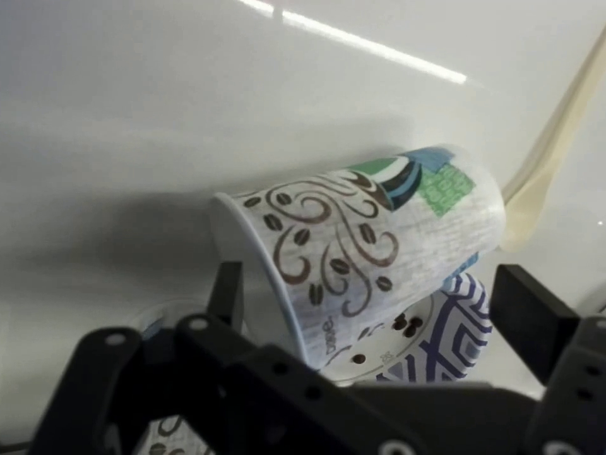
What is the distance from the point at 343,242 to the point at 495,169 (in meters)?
0.151

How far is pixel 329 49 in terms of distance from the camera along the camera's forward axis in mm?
197

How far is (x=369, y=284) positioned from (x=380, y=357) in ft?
0.610

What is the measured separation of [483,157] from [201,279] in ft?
0.559

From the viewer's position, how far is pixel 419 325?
13.08 inches

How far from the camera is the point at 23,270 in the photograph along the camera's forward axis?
0.197 metres

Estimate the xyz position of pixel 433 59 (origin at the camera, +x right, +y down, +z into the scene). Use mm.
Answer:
(60, -78, 220)

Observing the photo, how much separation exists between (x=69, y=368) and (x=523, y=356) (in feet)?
0.410

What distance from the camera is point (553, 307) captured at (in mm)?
131

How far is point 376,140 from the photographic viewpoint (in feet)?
0.763

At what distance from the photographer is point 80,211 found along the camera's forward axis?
192 millimetres

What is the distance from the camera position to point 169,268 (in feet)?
0.740

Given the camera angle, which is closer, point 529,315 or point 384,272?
point 529,315

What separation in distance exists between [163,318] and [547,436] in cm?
19.1

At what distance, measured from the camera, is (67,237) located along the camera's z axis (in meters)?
0.196

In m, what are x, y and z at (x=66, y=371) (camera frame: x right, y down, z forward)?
(-0.049, 0.030, 0.094)

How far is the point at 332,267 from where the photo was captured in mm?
164

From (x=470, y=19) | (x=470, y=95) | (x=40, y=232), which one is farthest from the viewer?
(x=470, y=95)

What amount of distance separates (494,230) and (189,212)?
13.7 cm

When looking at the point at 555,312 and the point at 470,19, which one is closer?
the point at 555,312

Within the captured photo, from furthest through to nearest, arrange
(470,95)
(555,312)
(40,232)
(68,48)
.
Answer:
1. (470,95)
2. (40,232)
3. (68,48)
4. (555,312)

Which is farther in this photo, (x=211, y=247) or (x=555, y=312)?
(x=211, y=247)

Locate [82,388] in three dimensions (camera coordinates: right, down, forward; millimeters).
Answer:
(-43, 32, 88)
